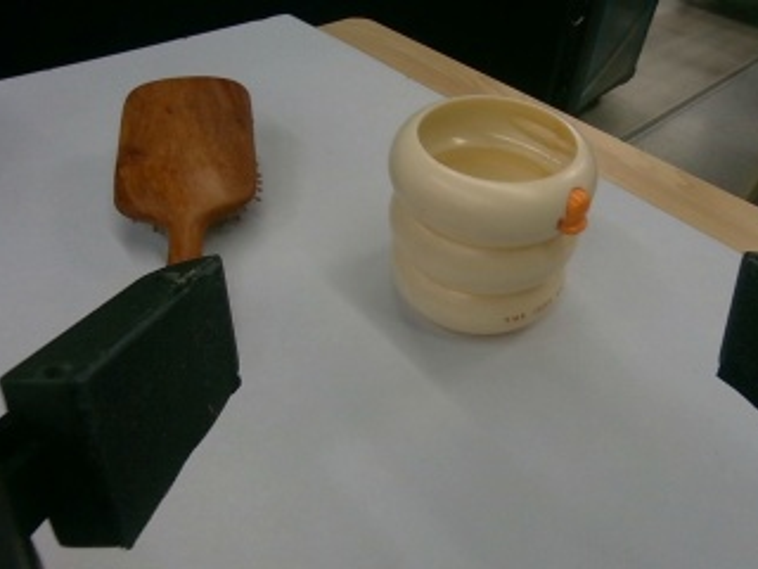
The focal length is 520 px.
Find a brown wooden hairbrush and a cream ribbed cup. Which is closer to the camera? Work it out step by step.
Brown wooden hairbrush: at (183, 148), depth ≈ 31.5 cm
Cream ribbed cup: at (486, 214), depth ≈ 22.4 cm
Compare the depths: 22.4 < 31.5
Answer: cream ribbed cup
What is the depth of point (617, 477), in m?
0.239
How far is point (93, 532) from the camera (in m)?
0.062
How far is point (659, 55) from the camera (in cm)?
240.1
